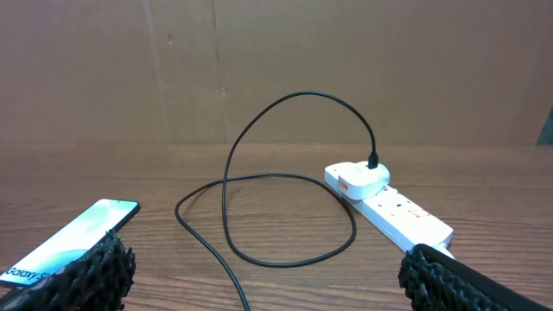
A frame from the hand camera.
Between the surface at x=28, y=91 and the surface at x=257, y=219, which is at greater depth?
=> the surface at x=28, y=91
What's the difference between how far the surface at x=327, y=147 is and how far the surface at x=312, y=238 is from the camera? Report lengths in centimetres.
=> ~24.7 cm
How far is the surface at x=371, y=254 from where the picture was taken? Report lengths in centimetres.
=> ~32.9 cm
